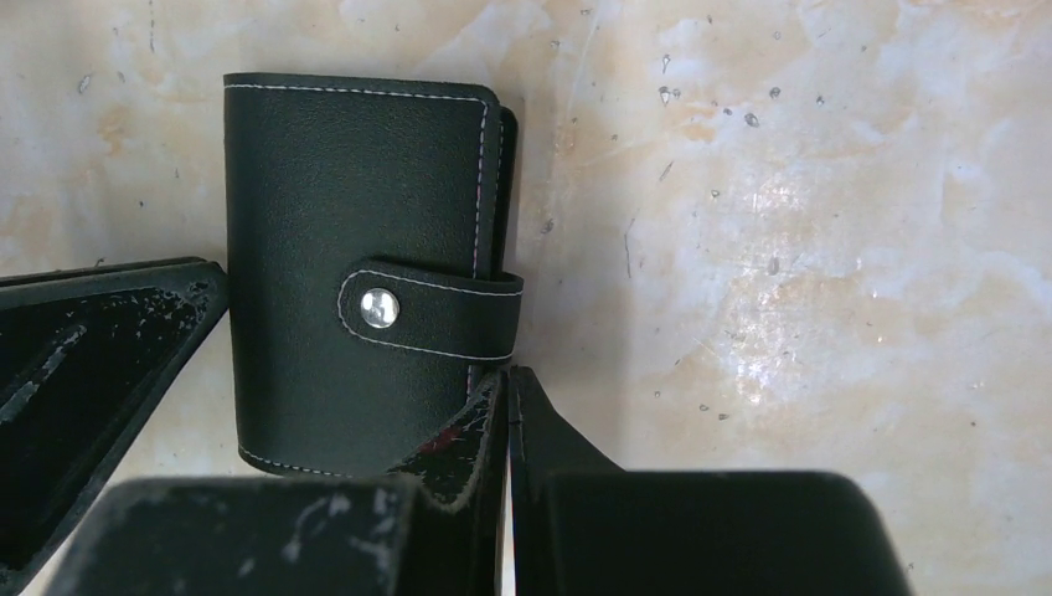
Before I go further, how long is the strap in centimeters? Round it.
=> 5 centimetres
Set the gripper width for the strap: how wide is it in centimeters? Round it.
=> 2 centimetres
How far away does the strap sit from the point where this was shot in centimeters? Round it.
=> 13 centimetres
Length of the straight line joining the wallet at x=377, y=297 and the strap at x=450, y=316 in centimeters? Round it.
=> 2 centimetres
